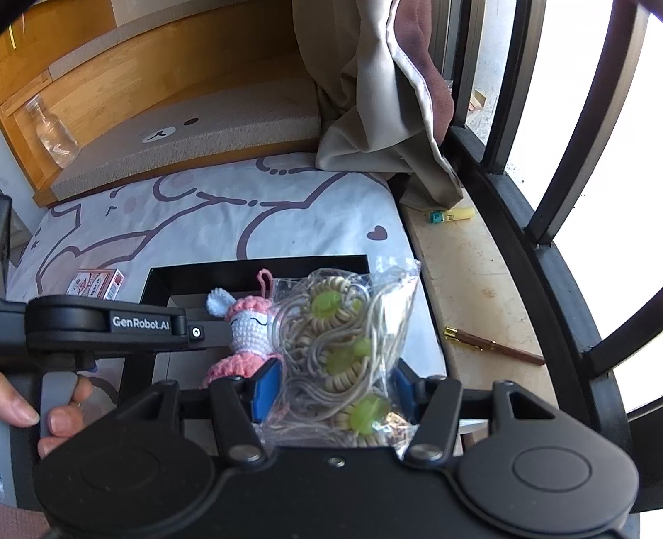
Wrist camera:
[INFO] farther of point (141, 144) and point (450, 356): Point (141, 144).
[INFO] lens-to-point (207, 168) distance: 18.3in.
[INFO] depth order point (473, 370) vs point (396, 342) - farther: Point (473, 370).
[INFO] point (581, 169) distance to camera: 7.4in.
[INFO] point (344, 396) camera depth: 4.4in.
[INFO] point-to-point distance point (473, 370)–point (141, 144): 23.7in.
